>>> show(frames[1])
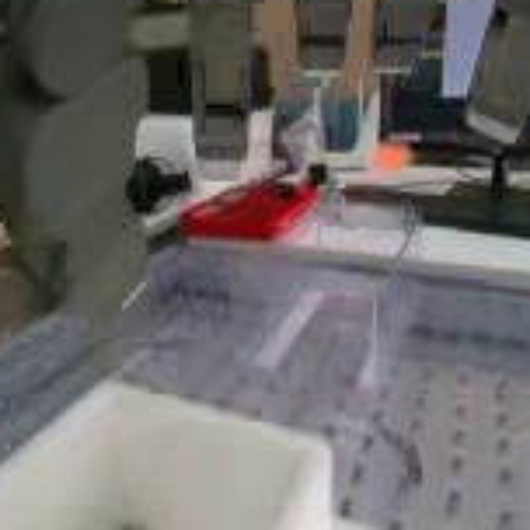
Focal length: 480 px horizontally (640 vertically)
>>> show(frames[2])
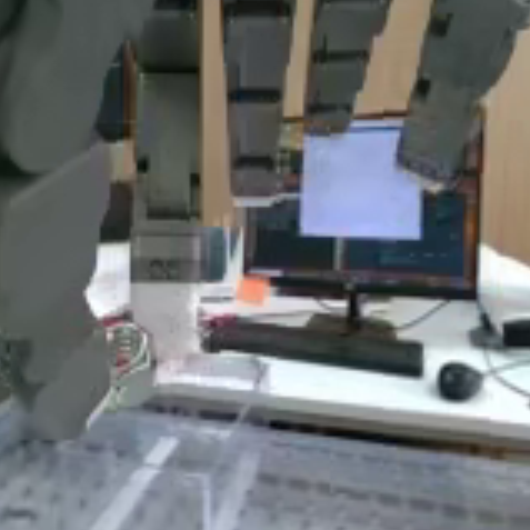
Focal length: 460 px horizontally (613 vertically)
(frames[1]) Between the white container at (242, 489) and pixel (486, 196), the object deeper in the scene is pixel (486, 196).
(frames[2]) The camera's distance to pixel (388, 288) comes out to 1069 mm.
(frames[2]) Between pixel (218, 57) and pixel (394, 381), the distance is 2344 mm.
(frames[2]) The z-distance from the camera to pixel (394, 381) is 833 mm.
